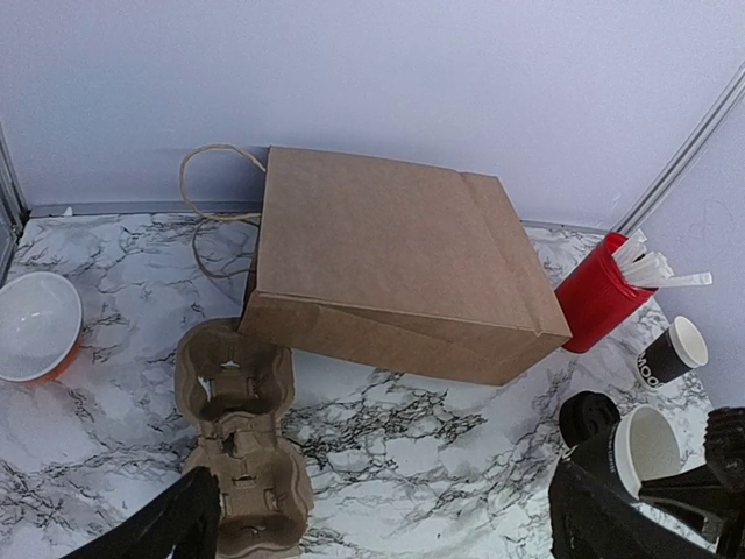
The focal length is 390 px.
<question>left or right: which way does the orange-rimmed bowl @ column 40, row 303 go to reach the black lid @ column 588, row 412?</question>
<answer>right</answer>
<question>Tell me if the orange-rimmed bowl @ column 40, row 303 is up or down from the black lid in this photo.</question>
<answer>up</answer>
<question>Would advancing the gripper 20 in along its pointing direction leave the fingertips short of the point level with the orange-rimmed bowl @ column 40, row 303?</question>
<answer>No.</answer>
